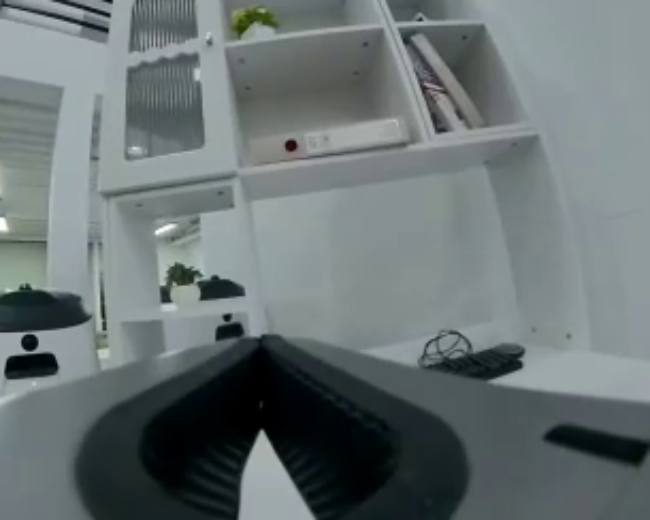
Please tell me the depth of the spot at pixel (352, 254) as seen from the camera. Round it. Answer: I'd say 132 cm.
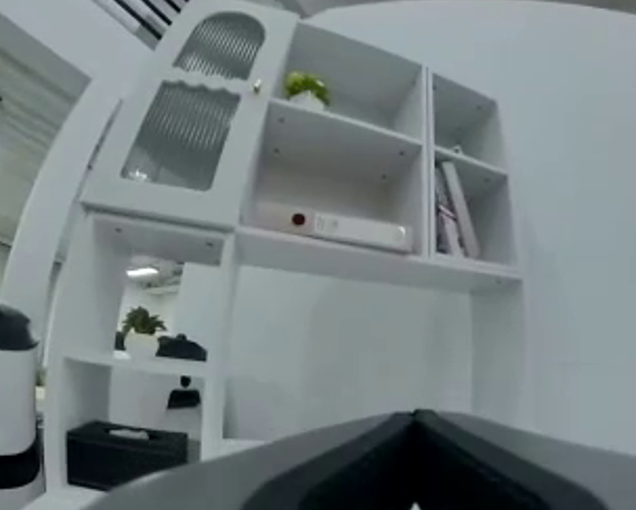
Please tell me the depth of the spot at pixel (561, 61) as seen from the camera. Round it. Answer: I'd say 96 cm.
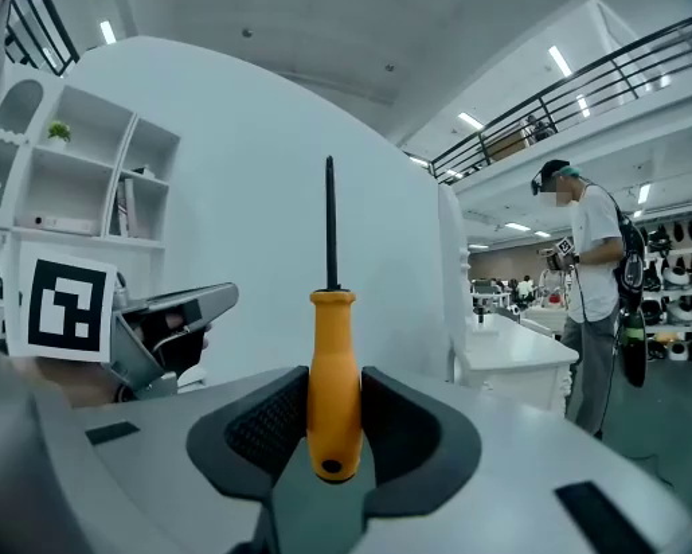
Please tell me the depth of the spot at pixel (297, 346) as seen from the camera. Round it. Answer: I'd say 118 cm.
